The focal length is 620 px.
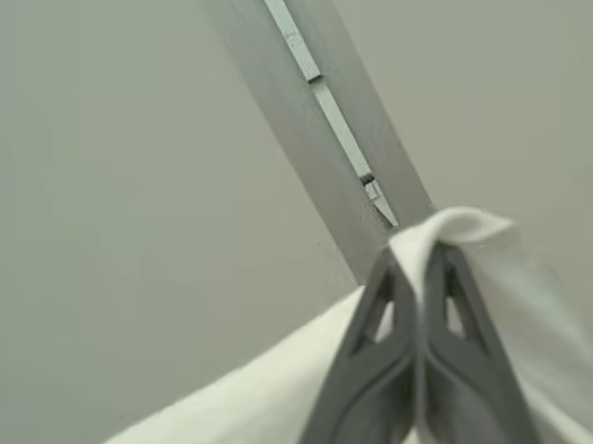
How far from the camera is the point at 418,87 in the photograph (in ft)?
1.402

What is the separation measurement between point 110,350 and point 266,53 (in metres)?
0.280

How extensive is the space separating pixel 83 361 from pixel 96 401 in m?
0.039

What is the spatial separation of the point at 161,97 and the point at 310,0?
0.416ft

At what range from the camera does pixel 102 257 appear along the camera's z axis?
51.6cm

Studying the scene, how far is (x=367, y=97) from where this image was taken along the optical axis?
0.430 m

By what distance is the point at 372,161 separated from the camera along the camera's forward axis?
443mm

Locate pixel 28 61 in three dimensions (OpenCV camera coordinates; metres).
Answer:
(-0.192, -0.117, 0.481)

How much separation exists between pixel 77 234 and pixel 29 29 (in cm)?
15.5

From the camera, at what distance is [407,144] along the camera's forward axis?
0.443 metres

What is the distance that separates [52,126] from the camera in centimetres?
49.3

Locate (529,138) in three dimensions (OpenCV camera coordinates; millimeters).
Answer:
(163, -59, 417)

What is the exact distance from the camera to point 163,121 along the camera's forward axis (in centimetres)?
46.5

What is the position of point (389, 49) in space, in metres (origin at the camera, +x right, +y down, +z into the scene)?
(0.064, -0.120, 0.424)

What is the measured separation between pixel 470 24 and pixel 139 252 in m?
0.301

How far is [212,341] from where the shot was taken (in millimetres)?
511

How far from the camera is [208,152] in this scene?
1.517 feet
